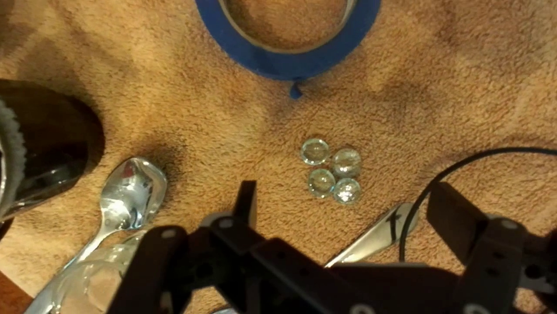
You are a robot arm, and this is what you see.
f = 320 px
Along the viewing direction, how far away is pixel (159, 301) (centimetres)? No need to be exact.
8 cm

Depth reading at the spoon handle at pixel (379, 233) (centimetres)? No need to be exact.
23 cm

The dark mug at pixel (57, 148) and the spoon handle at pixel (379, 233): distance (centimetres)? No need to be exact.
20 cm

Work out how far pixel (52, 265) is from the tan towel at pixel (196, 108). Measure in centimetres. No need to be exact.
15 cm

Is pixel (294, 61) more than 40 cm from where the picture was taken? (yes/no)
no

